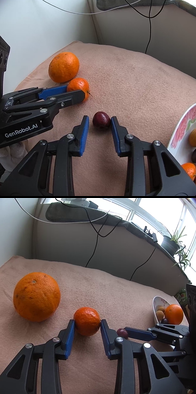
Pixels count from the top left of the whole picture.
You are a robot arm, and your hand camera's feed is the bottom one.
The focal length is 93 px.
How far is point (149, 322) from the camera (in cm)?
18.5
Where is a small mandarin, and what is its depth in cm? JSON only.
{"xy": [86, 321], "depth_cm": 11.0}
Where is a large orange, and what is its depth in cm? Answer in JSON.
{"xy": [36, 297], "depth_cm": 9.5}
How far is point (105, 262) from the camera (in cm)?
37.9
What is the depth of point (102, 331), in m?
0.101
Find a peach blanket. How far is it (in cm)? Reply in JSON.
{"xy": [105, 291], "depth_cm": 20.6}
